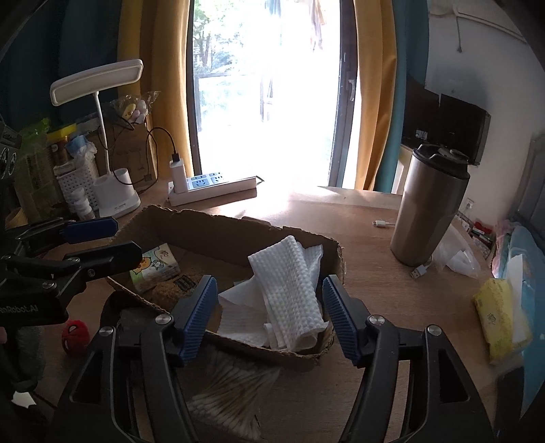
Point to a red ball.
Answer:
[75,336]

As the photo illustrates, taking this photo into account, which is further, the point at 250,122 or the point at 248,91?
the point at 250,122

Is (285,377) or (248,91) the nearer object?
(285,377)

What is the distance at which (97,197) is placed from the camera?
349 mm

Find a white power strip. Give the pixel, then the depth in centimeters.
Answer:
[211,187], 41.1 centimeters

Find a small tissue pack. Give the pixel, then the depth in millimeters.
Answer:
(155, 264), 228 millimeters

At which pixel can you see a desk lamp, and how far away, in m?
[112,191], 0.363 m

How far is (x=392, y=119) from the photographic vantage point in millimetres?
768

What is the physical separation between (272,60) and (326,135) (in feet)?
1.836

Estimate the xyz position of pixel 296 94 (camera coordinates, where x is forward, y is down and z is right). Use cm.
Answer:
(102.9, -73.1, 15.3)

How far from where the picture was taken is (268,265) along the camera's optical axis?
19.5 cm

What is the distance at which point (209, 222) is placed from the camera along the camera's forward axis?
0.818ft

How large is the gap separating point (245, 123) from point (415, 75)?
123.2 cm

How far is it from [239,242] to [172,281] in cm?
9.3

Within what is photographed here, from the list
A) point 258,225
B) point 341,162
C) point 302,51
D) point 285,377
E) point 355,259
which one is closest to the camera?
point 285,377

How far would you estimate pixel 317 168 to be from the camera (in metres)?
1.305

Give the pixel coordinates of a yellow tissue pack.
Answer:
(497, 317)

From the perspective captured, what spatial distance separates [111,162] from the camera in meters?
0.374

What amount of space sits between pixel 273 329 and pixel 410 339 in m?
0.120

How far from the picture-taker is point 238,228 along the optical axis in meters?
0.240

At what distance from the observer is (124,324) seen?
14.9 cm

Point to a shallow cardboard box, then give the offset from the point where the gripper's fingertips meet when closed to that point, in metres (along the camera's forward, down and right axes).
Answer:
[218, 228], offset (0.121, -0.030, -0.063)

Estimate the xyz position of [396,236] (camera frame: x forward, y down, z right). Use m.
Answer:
(0.269, 0.020, 0.188)
